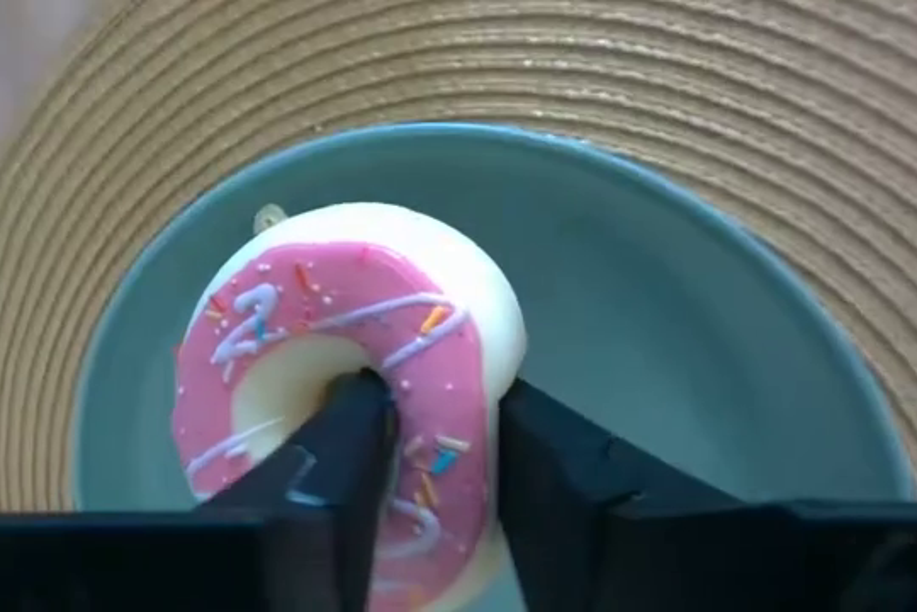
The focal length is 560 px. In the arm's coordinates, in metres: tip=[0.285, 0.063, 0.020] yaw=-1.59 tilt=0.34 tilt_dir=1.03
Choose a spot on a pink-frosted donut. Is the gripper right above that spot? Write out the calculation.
Pink-frosted donut: at (357, 288)
Where the gripper would land: (444, 397)
Offset right in the image ≈ -0.011 m
Offset up in the image ≈ 0.025 m
Image right, in the arm's axes = (cos(yaw), sin(yaw)) = (cos(-1.59), sin(-1.59)) = (-0.019, -1.000)
Image up, in the arm's axes = (-sin(yaw), cos(yaw)) = (1.000, -0.019)
Move = offset right · image right + offset up · image up = -0.011 · (-0.019, -1.000) + 0.025 · (1.000, -0.019) = (0.025, 0.011) m
Goal = tip + move = (0.285, 0.063) + (0.025, 0.011) = (0.310, 0.074) m
Distance to move = √(0.025² + 0.011²) = 0.027 m
Lined up (within 0.02 m)? 0.027 ≥ 0.02, so no
